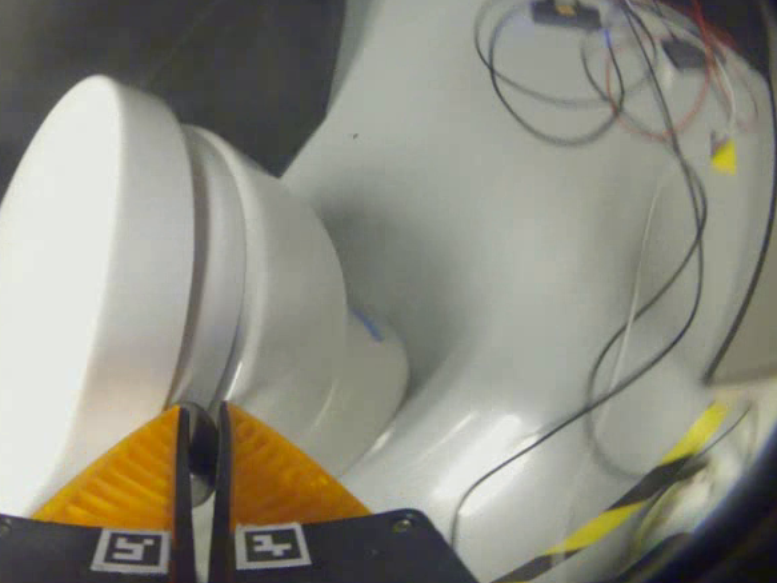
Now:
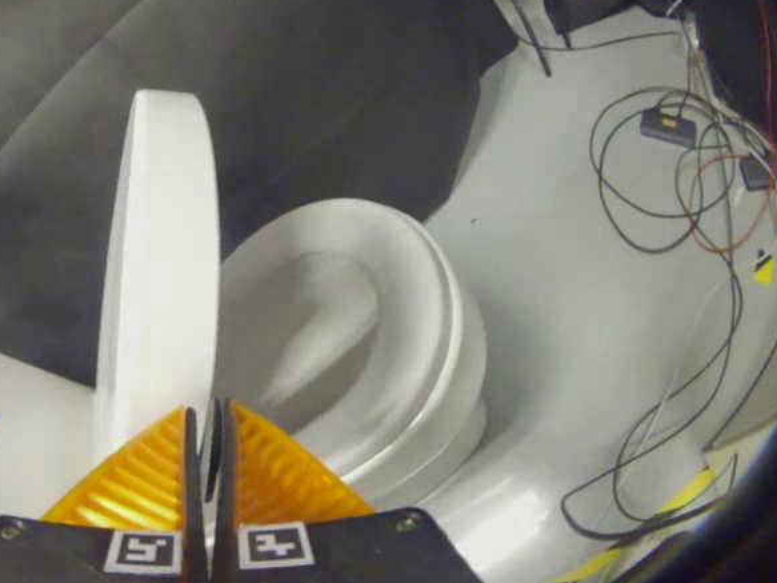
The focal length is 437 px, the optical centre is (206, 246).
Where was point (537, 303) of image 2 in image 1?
[437, 219]
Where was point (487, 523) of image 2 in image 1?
[442, 483]
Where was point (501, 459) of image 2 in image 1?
[438, 408]
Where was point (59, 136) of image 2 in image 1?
out of view
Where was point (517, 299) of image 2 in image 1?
[413, 218]
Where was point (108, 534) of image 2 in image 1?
on the gripper
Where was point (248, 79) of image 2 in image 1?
[58, 27]
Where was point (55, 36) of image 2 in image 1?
out of view
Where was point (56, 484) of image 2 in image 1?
out of view
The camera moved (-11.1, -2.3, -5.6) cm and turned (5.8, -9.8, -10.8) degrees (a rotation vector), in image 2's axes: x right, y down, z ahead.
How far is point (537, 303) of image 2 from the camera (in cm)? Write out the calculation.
Match in image 1: (437, 219)
Lens distortion: too large to triangulate
Depth by eye: about 51.4 cm
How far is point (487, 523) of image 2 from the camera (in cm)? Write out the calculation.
Match in image 1: (442, 483)
Lens distortion: too large to triangulate
Depth by eye: about 34.6 cm
